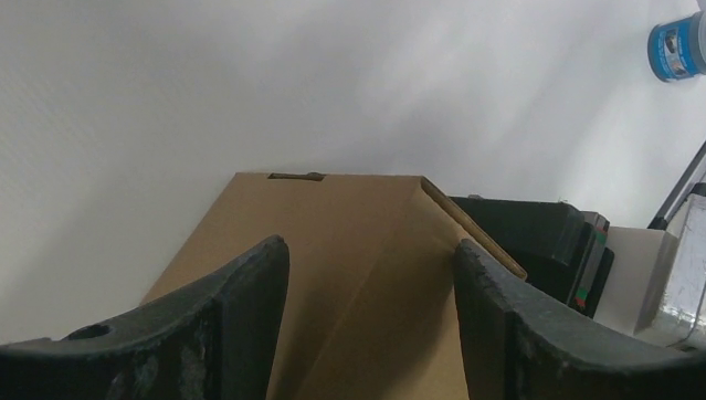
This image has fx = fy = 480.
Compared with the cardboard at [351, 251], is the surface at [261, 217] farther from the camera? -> Yep
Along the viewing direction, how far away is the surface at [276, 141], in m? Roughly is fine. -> 0.30m.
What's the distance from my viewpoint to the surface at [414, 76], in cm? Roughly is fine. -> Depth: 34cm.
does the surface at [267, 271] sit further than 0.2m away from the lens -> Nope
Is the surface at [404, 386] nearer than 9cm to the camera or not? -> Nope
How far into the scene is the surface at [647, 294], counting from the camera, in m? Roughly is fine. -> 0.15m, roughly.
